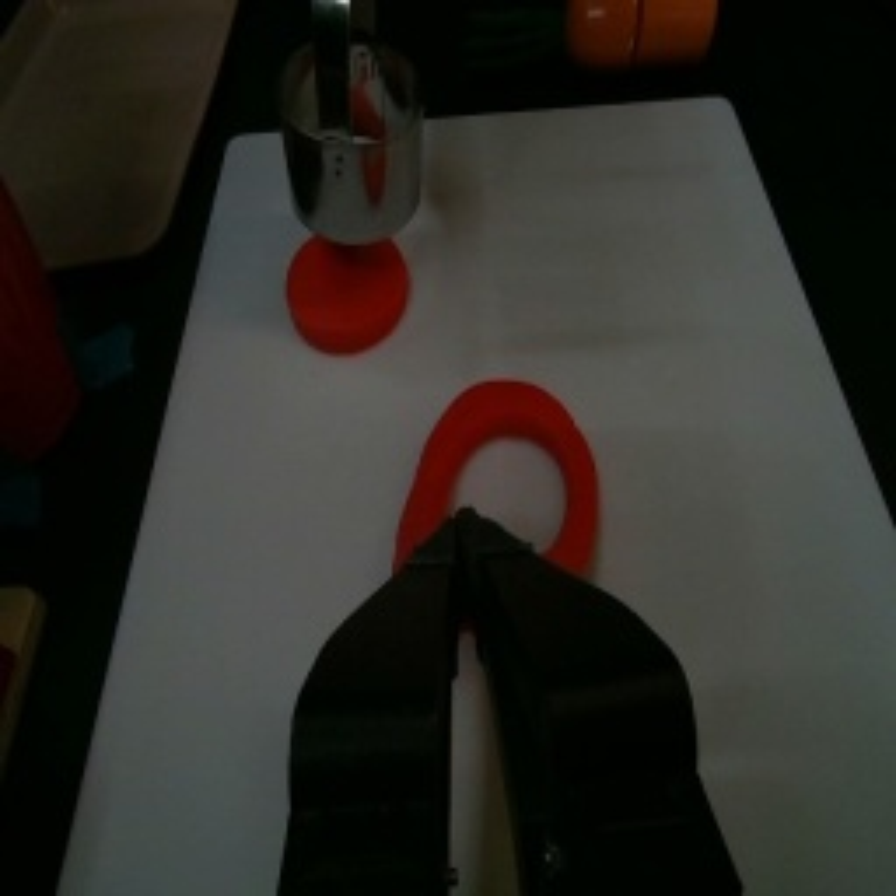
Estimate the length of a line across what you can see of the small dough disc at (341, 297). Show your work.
Physical span ≈ 5.0 cm
Endpoints: (288, 297), (407, 297)
Span in the image = 407 - 288 = 119 px
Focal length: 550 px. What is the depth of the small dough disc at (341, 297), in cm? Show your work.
Depth = focal length × physical span / span in the image = 550 × 5.0 / 119 = 23.1 cm
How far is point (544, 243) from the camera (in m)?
0.244
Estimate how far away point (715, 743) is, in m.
0.159
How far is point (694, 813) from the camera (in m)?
0.068
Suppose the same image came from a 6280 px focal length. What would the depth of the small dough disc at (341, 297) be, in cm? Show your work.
Depth = focal length × physical span / span in the image = 6280 × 5.0 / 119 = 263.9 cm
